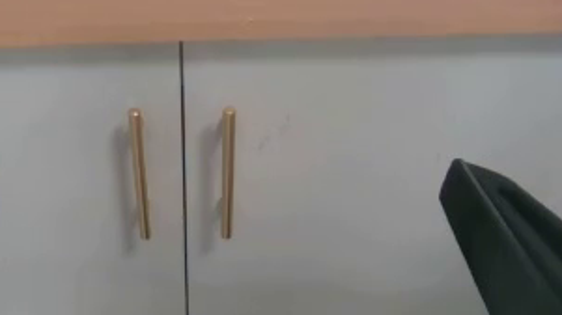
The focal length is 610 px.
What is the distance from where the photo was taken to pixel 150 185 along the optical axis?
1.946ft

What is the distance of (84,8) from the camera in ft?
1.660

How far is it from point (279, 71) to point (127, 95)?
135 millimetres

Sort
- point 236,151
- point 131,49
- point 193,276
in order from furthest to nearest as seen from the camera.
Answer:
1. point 193,276
2. point 236,151
3. point 131,49

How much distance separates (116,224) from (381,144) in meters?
0.280

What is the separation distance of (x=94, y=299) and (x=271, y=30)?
0.384m

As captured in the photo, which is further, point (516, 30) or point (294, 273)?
point (294, 273)

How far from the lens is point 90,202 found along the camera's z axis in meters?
0.593

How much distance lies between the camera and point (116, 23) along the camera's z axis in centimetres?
48.5

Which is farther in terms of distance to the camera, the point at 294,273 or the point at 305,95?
the point at 294,273

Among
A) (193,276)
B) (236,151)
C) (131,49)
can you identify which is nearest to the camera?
(131,49)

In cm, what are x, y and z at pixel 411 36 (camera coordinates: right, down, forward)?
(10.5, -9.9, 53.5)

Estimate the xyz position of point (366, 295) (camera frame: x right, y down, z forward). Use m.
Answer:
(0.101, 0.169, 0.744)

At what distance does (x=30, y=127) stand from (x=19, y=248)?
162 millimetres

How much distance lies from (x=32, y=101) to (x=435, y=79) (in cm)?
36.1

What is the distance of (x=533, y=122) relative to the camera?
622 millimetres

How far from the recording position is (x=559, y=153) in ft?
2.138

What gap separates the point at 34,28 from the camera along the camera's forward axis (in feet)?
1.546

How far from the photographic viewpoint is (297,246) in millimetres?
677

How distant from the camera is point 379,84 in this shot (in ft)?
1.863

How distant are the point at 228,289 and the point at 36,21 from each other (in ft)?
1.237

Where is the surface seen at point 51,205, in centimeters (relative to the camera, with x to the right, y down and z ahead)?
(-23.6, 4.9, 58.8)

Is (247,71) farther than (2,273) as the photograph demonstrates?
No
